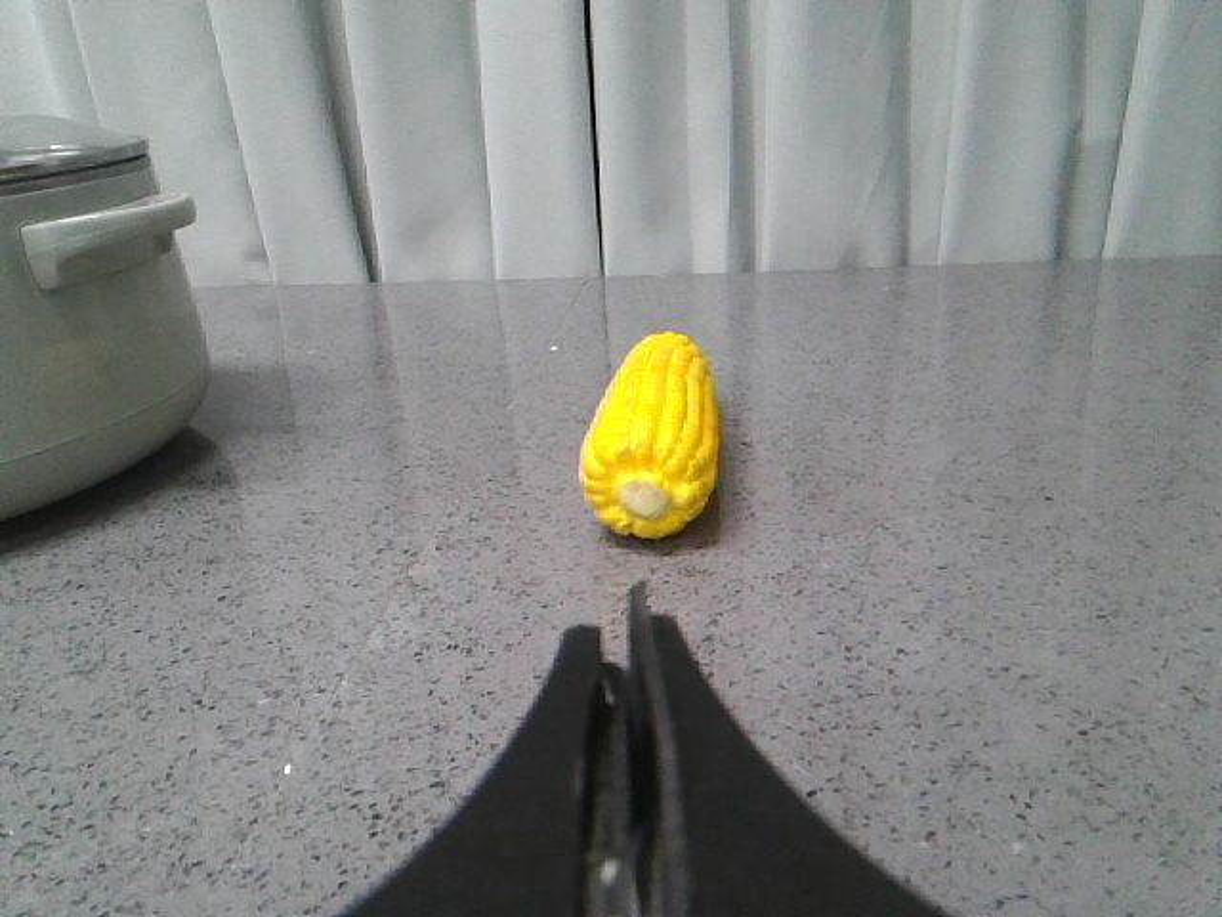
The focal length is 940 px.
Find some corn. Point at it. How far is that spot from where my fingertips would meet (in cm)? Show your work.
Where the fingertips would meet: pixel (629, 694), depth ≈ 11.7 cm
Corn: pixel (653, 434), depth ≈ 33.8 cm
Forward = object depth − fingertip depth = 33.8 − 11.7 = 22.1 cm
Right of the fingertips ≈ 1.5 cm
Down from the fingertips ≈ -3.3 cm
Straight-line distance = √(forward² + right² + down²) = √(22.1² + 1.5² + (-3.3)²) = 22.4 cm
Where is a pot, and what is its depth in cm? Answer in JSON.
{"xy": [105, 239], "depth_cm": 35.9}
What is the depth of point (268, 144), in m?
0.76
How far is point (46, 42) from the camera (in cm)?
74.1
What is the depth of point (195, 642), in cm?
30.8
